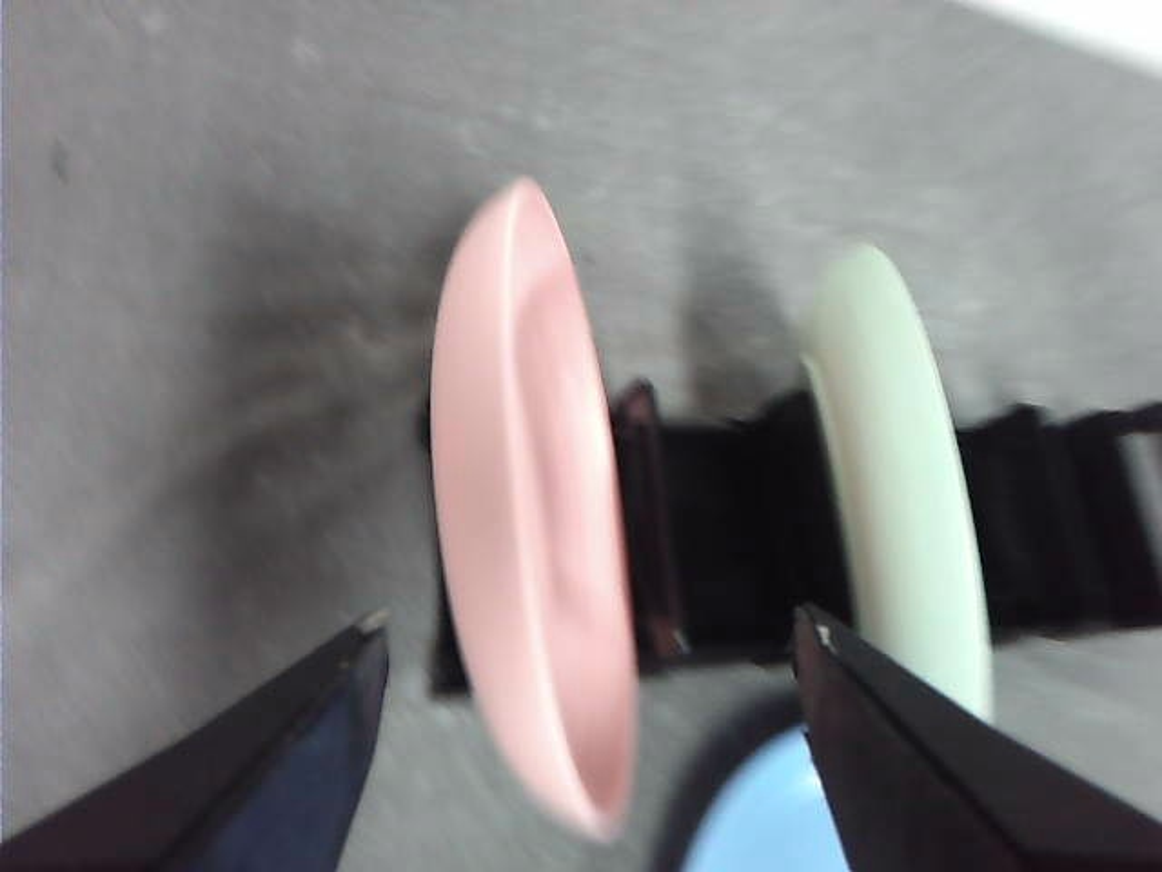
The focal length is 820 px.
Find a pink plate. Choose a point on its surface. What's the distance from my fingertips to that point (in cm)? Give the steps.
Where the fingertips would meet: pixel (601, 634), depth ≈ 12.3 cm
Pink plate: pixel (531, 511), depth ≈ 19.3 cm
Ahead = object depth − fingertip depth = 19.3 − 12.3 = 7.0 cm
Right of the fingertips ≈ -1.6 cm
Down from the fingertips ≈ -1.2 cm
Total distance = √(ahead² + right² + down²) = √(7.0² + (-1.6)² + (-1.2)²) = 7.3 cm
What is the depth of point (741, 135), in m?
0.505
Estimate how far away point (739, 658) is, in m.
0.377
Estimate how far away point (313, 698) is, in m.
0.095
